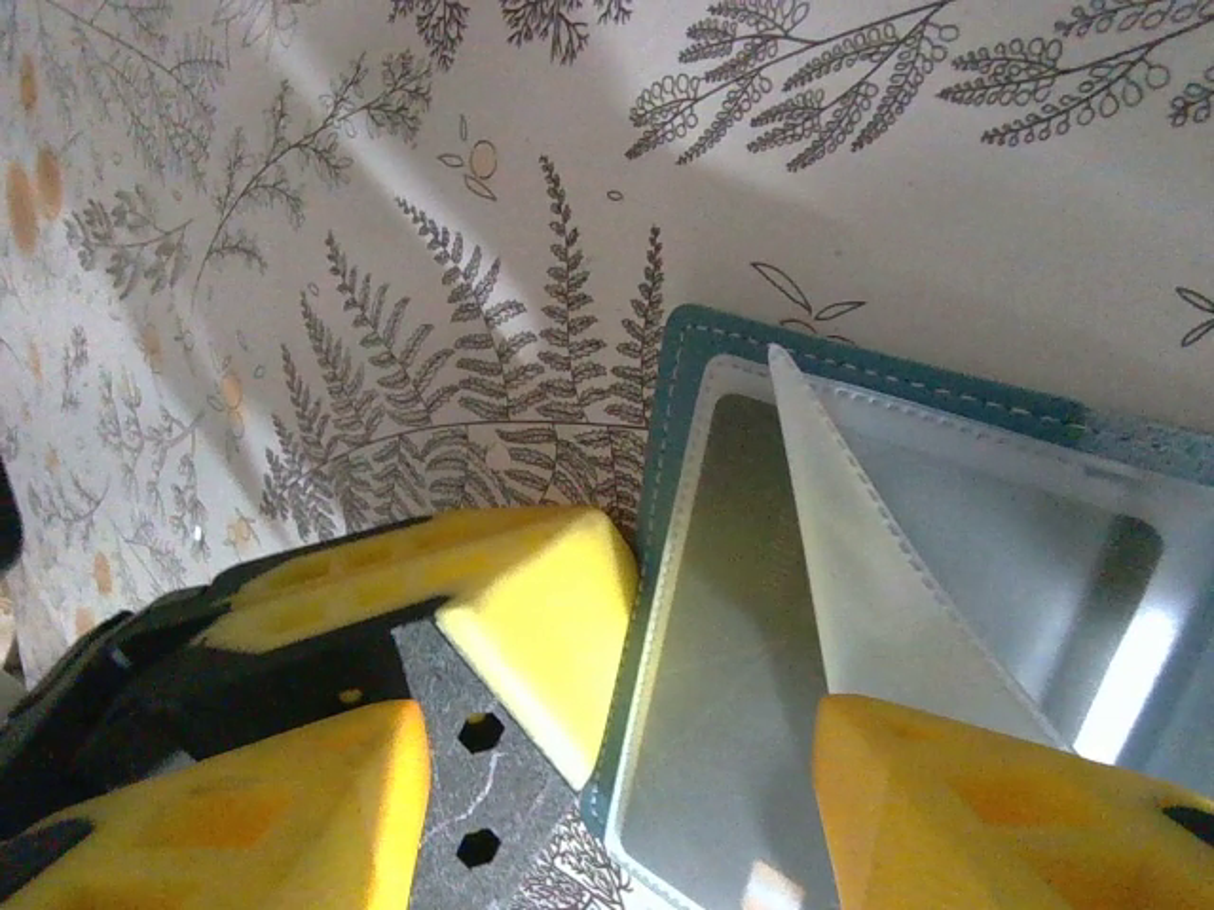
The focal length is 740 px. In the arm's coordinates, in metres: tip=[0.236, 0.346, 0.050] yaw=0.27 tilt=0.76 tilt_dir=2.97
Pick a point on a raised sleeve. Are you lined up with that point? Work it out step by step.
Raised sleeve: at (854, 550)
Spot straight below the gripper: (753, 654)
Gap right in the picture ≈ 0.019 m
Gap up in the picture ≈ 0.022 m
Picture right, in the arm's axes = (cos(yaw), sin(yaw)) = (cos(0.27), sin(0.27)) = (0.964, 0.267)
Picture up, in the arm's axes = (-sin(yaw), cos(yaw)) = (-0.267, 0.964)
Move = gap right × picture right + gap up × picture up = 0.019 × (0.964, 0.267) + 0.022 × (-0.267, 0.964) = (0.012, 0.026) m
Target = tip + move = (0.236, 0.346) + (0.012, 0.026) = (0.248, 0.372) m
Length of the move = √(0.012² + 0.026²) = 0.029 m
Lined up (within 0.02 m)? 0.029 ≥ 0.02, so no
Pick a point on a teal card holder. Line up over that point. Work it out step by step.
Teal card holder: at (668, 408)
Spot straight below the gripper: (753, 654)
Gap right in the picture ≈ -0.015 m
Gap up in the picture ≈ 0.038 m
Picture right, in the arm's axes = (cos(yaw), sin(yaw)) = (cos(0.27), sin(0.27)) = (0.964, 0.267)
Picture up, in the arm's axes = (-sin(yaw), cos(yaw)) = (-0.267, 0.964)
Move = gap right × picture right + gap up × picture up = -0.015 × (0.964, 0.267) + 0.038 × (-0.267, 0.964) = (-0.025, 0.033) m
Target = tip + move = (0.236, 0.346) + (-0.025, 0.033) = (0.211, 0.379) m
Length of the move = √((-0.025)² + 0.033²) = 0.041 m
Lined up before moving (within 0.02 m)? 0.041 ≥ 0.02, so no
